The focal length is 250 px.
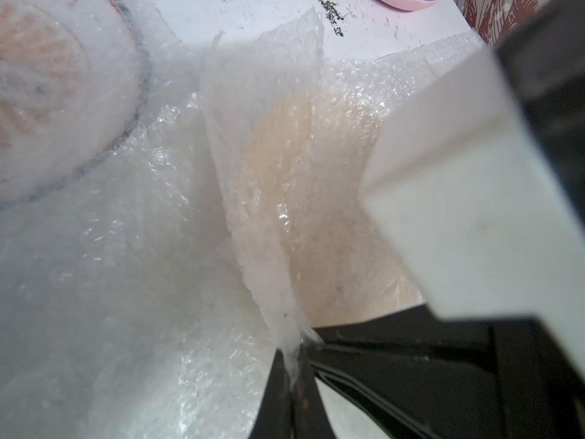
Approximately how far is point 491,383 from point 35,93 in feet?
0.82

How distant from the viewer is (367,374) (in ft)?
0.30

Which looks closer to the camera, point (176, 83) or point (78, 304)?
point (78, 304)

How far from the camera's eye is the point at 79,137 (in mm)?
148

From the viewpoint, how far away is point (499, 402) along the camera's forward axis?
0.07 m

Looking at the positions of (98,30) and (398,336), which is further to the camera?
(98,30)

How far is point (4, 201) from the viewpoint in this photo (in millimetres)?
128

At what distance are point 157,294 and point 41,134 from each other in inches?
4.38

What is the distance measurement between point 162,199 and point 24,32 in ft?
0.42

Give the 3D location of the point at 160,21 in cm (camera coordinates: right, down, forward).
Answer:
(-10.7, -14.9, 19.3)

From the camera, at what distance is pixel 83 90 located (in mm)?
154

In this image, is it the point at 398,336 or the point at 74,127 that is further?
the point at 74,127

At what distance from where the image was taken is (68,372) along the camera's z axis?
124mm

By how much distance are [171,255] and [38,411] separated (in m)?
0.09

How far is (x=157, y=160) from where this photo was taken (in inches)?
6.51

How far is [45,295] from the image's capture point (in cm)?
12.7

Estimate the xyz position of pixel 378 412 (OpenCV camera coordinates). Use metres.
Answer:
(0.036, 0.077, 0.107)

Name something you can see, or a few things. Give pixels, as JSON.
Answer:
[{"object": "clear bubble wrap", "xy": [261, 190]}]
